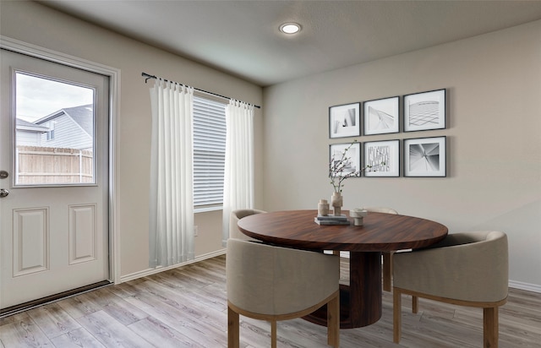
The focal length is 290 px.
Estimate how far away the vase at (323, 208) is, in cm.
226.2
